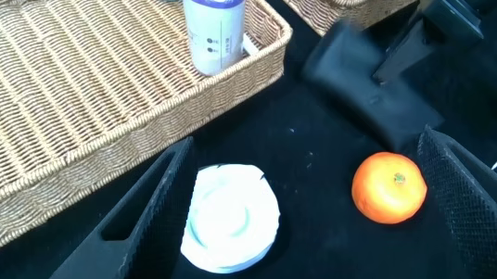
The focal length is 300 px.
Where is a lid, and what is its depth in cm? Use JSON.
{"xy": [230, 218], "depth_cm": 28.2}
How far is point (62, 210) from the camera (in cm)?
29.5
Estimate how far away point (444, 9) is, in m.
0.235
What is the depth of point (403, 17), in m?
0.496
